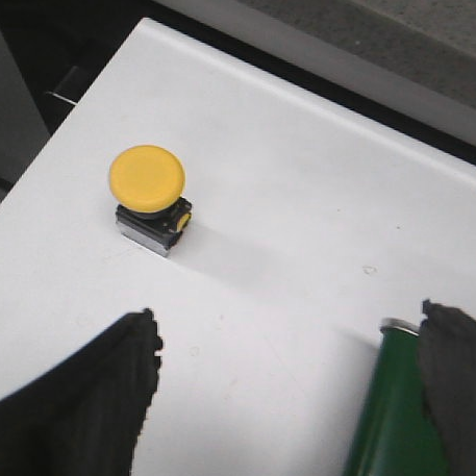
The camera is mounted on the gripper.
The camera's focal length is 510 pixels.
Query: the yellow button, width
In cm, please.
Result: approx. 3.7 centimetres
